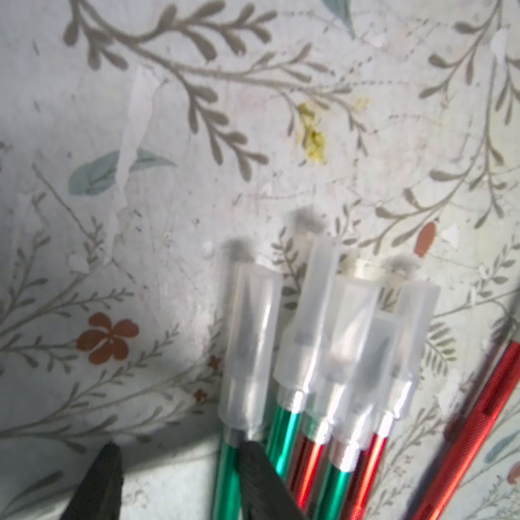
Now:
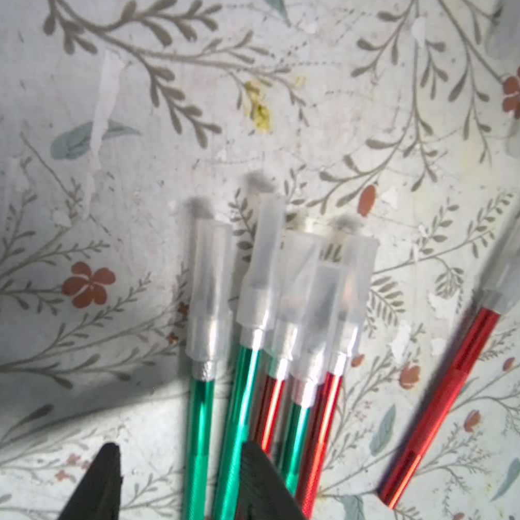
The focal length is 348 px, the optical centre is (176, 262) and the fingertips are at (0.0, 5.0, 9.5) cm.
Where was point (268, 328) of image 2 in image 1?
[311, 390]
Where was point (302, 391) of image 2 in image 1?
[343, 454]
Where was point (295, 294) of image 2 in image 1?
[343, 350]
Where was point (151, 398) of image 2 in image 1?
[173, 460]
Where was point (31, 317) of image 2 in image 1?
[41, 376]
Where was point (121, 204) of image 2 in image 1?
[149, 246]
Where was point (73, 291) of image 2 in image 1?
[90, 346]
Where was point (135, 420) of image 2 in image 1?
[155, 484]
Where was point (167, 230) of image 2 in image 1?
[200, 275]
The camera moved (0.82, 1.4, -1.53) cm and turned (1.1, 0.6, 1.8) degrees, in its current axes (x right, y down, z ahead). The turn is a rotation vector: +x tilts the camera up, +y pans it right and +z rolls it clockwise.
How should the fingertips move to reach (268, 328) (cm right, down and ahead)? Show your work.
Match in image 1: (311, 390)
Lens distortion: small
With the camera's turn undone = (311, 390) rotated by (-1.1, -0.6, -1.8) degrees = (312, 393)
Parallax in y = 393 - 328 = 65 px
Pixels from centre = 393 - 262 = 131 px
Depth = (focal length * move down - pixels from centre * move ahead) / parallax = (348 * 1.4 - 131 * (-1.53)) / 65 = (487.2 - (-200.43)) / 65 = 687.63 / 65 = 10.6 cm
Right of the camera = (x - centre x) * depth / focal length = (268 - 176) * 10.6 / 348 = 2.8 cm
Down from the camera = (y - centre y) * depth / focal length = (328 - 262) * 10.6 / 348 = 2.0 cm
Offset = (right, down, depth) - fingertips = (2.8, 2.0, 10.6) - (0.0, 5.0, 9.5) = (2.8, -3.0, 1.1) cm
Between the fingers? no
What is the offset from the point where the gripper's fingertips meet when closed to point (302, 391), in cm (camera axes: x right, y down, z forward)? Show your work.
Match in image 1: (343, 454)
Lens distortion: small
With the camera's turn undone = (343, 454) rotated by (-1.1, -0.6, -1.8) degrees = (346, 456)
Parallax in y = 456 - 391 = 65 px
Pixels from centre = 456 - 262 = 194 px
Depth = (focal length * move down - pixels from centre * move ahead) / parallax = (348 * 1.4 - 194 * (-1.53)) / 65 = (487.2 - (-296.82)) / 65 = 784.02 / 65 = 12.1 cm
Right of the camera ~ 4.4 cm
Down from the camera ~ 4.2 cm
Offset = (right, down, depth) - fingertips = (4.4, 4.2, 12.1) - (0.0, 5.0, 9.5) = (4.4, -0.8, 2.6) cm
Between the fingers? no
